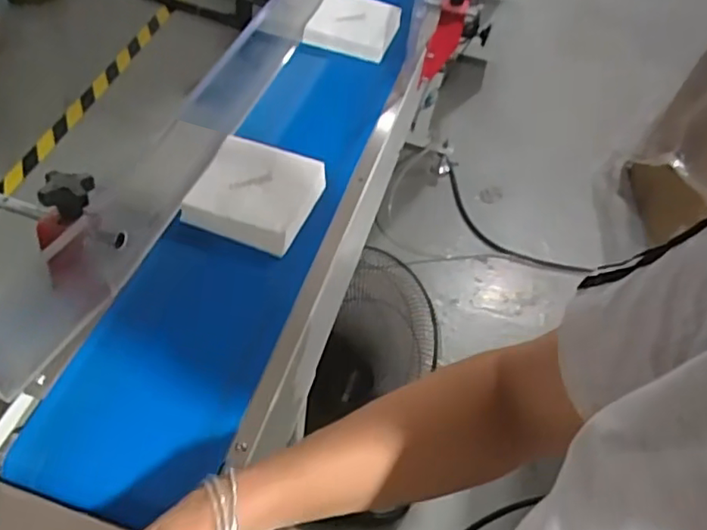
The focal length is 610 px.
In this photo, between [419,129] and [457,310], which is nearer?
[457,310]

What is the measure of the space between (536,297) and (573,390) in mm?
1387

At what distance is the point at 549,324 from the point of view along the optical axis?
1650mm

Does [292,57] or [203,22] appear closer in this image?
[292,57]

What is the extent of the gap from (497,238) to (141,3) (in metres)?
1.600

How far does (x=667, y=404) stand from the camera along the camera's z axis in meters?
0.215

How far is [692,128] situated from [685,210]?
220mm

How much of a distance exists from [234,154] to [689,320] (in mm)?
524

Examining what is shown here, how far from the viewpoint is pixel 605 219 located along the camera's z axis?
2.040m

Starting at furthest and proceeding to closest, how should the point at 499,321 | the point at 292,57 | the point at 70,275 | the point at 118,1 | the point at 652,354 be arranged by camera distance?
the point at 118,1
the point at 499,321
the point at 292,57
the point at 70,275
the point at 652,354

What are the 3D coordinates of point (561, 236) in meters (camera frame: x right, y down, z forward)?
(0.702, -0.096, 2.045)

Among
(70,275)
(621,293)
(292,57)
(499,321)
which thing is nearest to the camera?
(621,293)

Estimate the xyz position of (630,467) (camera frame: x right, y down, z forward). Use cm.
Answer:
(10.0, 7.3, 21.8)

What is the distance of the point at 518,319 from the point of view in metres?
1.638

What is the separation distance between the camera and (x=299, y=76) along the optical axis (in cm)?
88.6

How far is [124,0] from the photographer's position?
7.512ft

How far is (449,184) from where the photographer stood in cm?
194.3

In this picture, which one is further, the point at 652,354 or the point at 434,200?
the point at 434,200

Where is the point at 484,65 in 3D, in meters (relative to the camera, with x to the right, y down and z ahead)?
(0.500, -0.759, 2.304)

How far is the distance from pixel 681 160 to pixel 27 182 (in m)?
1.845

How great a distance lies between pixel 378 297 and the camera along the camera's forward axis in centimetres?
116.3

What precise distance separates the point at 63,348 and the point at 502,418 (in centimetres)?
37.2

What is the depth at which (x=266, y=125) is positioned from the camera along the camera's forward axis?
93.2cm
